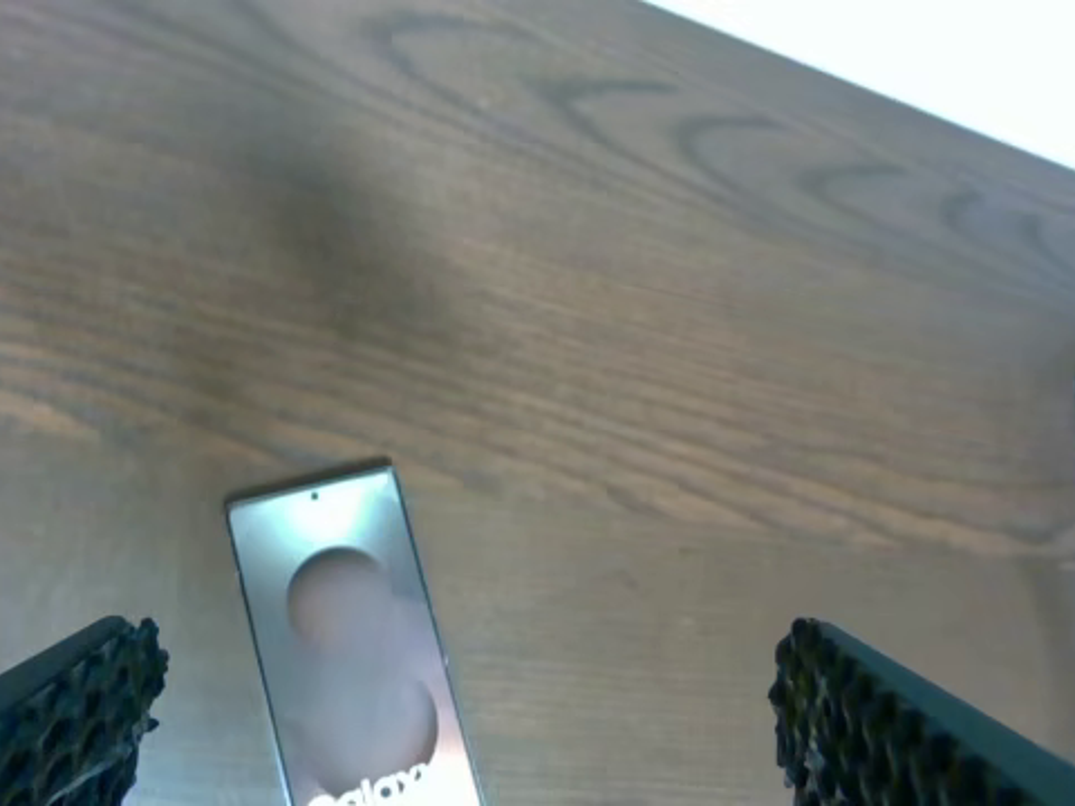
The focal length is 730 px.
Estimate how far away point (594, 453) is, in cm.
38.5
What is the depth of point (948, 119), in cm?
58.8
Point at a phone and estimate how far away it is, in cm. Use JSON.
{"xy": [370, 746], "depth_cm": 30.1}
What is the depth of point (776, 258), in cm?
47.4
